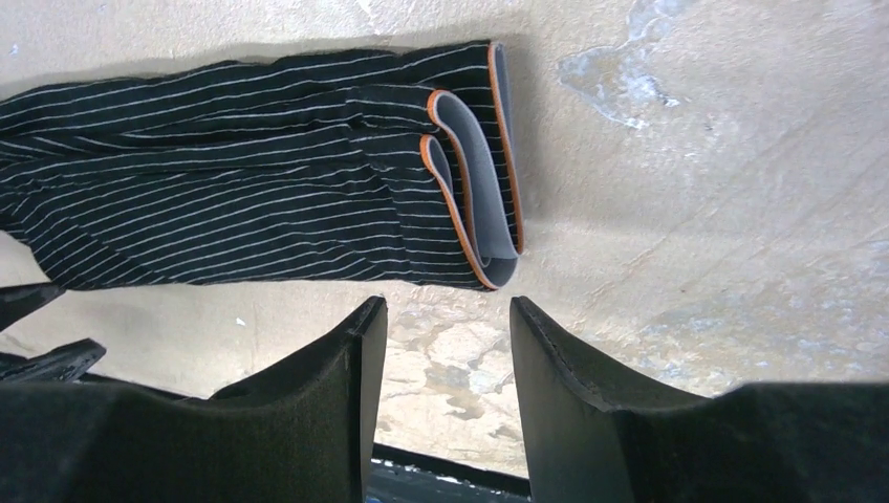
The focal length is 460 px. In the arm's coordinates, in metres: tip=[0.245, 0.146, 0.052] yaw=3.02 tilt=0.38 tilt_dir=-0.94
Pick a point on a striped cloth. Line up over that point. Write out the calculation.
Striped cloth: pixel (306, 167)
Going straight down, the gripper lands at: (462, 271)
Error right in the picture: about -0.062 m
Error up in the picture: about 0.030 m
Picture right, in the arm's axes = (cos(yaw), sin(yaw)) = (cos(3.02), sin(3.02)) = (-0.993, 0.121)
Picture up, in the arm's axes = (-sin(yaw), cos(yaw)) = (-0.121, -0.993)
Move = error right * picture right + error up * picture up = -0.062 * (-0.993, 0.121) + 0.030 * (-0.121, -0.993) = (0.058, -0.037) m
Target = tip + move = (0.245, 0.146) + (0.058, -0.037) = (0.303, 0.109) m
Length of the move = sqrt(0.058^2 + (-0.037)^2) = 0.069 m
Lined up before moving (within 0.02 m)? 0.069 >= 0.02, so no
